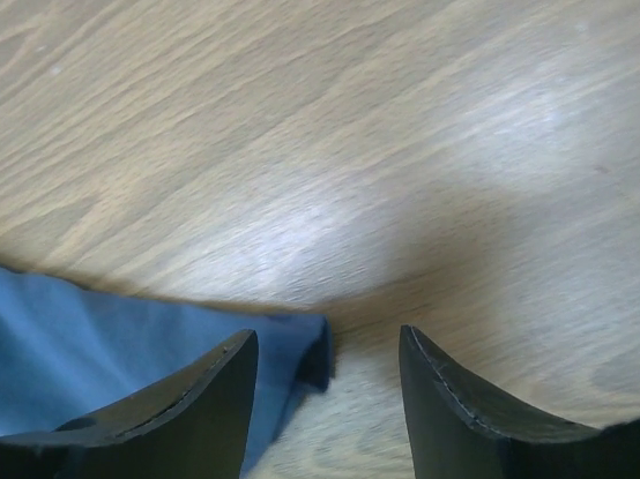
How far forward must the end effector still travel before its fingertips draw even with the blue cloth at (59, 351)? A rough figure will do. 22 mm
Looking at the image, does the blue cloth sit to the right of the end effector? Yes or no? No
